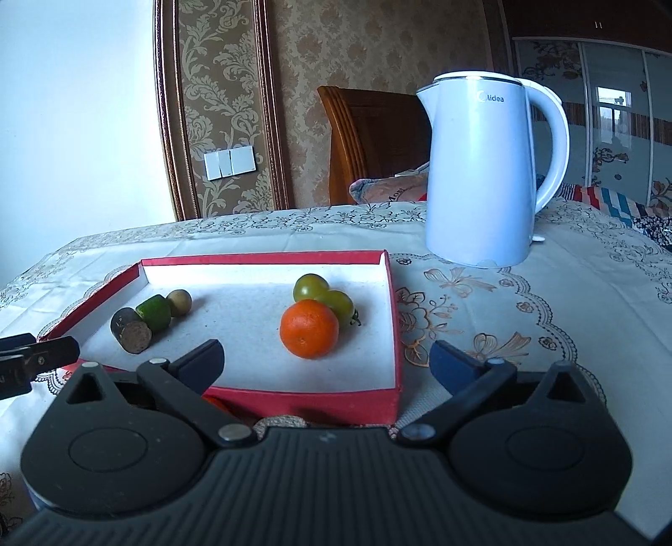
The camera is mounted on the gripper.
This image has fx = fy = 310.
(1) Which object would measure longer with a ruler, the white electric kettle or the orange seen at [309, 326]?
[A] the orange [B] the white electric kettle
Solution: [B] the white electric kettle
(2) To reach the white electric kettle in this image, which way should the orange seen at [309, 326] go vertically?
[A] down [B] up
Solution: [B] up
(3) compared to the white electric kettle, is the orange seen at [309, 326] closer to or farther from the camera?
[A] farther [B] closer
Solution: [B] closer
